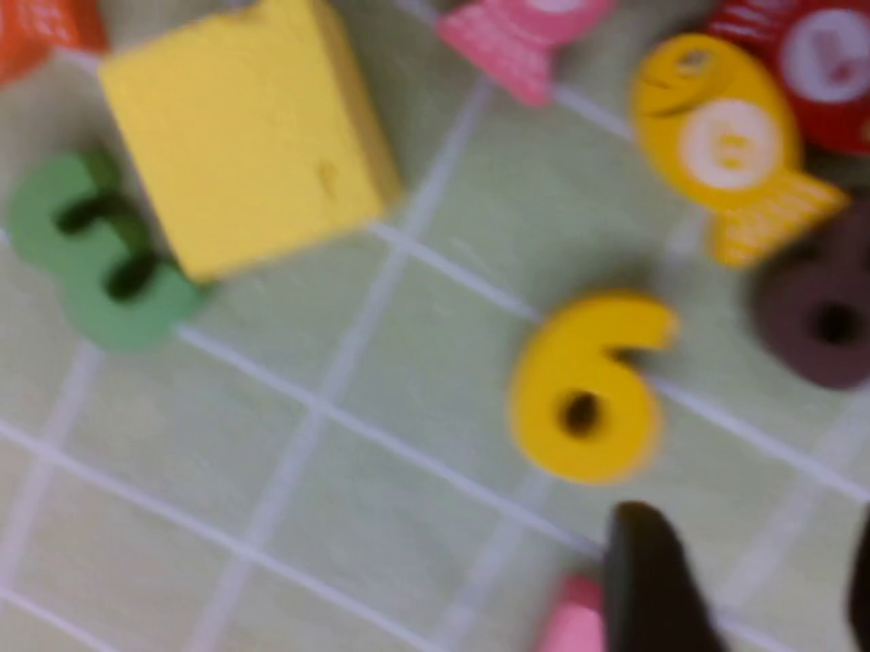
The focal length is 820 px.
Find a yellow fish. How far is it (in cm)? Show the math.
Pixel: (714, 121)
Endpoints: (663, 43), (788, 241)
Span in the image = sqrt((788 - 663)**2 + (241 - 43)**2) = 234 px
True span ~ 4.4 cm
Depth = focal length * true span / span in the image = 820 * 4.4 / 234 = 15.4 cm
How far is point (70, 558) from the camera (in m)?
0.200
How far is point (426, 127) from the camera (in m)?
0.166
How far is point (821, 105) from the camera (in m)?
0.150
